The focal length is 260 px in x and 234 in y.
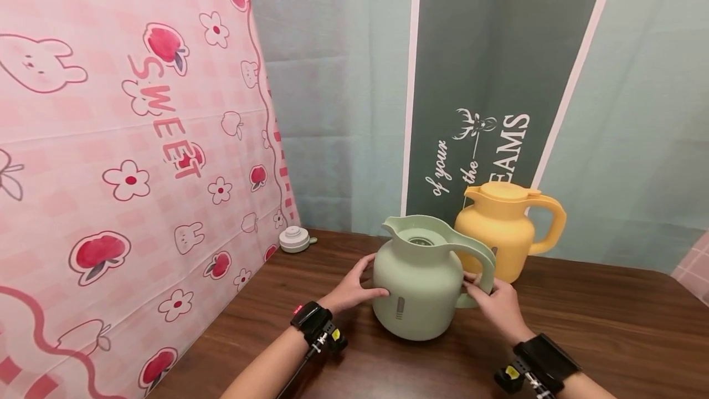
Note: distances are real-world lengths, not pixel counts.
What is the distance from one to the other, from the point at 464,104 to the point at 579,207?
0.386 metres

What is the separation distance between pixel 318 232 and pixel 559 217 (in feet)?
2.028

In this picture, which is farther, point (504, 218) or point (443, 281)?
point (504, 218)

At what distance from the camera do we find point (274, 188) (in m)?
0.725

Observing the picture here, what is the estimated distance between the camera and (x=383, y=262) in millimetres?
446

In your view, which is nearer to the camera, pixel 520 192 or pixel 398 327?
pixel 398 327

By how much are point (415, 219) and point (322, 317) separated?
24.3 cm

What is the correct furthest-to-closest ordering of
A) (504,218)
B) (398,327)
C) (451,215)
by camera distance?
(451,215)
(504,218)
(398,327)

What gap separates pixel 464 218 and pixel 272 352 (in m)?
0.476

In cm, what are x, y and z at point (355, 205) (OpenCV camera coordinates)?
(2.2, 1.8, 78.8)

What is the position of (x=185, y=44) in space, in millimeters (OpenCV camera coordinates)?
(-275, -291, 431)

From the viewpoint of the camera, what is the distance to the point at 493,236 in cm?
52.2

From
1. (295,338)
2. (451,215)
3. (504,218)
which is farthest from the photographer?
(451,215)

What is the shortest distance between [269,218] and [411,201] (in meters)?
0.408

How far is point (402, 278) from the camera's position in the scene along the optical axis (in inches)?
16.45

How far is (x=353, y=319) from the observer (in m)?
0.536

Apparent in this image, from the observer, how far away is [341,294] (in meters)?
0.449

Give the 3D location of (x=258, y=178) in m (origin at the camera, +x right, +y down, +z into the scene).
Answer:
(-0.230, -0.060, 0.646)

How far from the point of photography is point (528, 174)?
61.1cm

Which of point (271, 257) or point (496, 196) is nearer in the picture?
point (496, 196)

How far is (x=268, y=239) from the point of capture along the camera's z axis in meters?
0.725

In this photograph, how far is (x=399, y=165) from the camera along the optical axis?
0.693 metres

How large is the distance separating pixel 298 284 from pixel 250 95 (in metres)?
0.508
